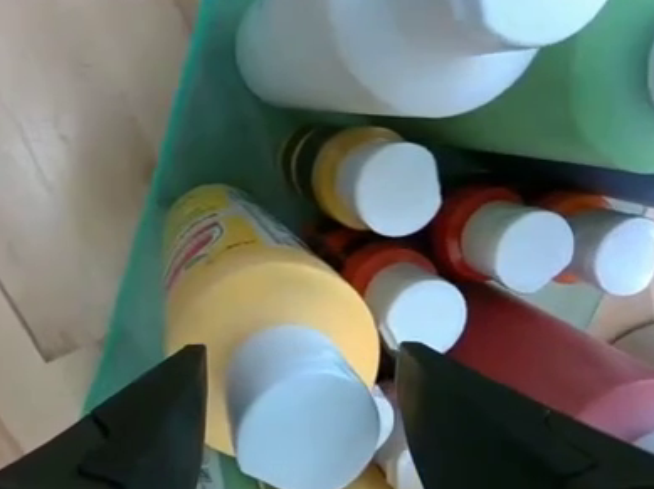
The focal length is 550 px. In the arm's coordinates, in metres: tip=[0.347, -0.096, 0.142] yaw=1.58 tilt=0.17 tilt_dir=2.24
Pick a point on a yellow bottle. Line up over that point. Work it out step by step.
Yellow bottle: pixel (278, 318)
Going straight down, the gripper lands at: (317, 370)
Error right in the picture ~ -0.006 m
Error up in the picture ~ 0.007 m
Picture right, in the arm's axes = (cos(yaw), sin(yaw)) = (cos(1.58), sin(1.58)) = (-0.009, 1.000)
Picture up, in the arm's axes = (-sin(yaw), cos(yaw)) = (-1.000, -0.009)
Move = error right * picture right + error up * picture up = -0.006 * (-0.009, 1.000) + 0.007 * (-1.000, -0.009) = (-0.007, -0.006) m
Goal = tip + move = (0.347, -0.096) + (-0.007, -0.006) = (0.340, -0.102) m
Length of the move = sqrt((-0.007)**2 + (-0.006)**2) = 0.009 m
Lined up already (within 0.02 m)? 0.009 < 0.02, so yes
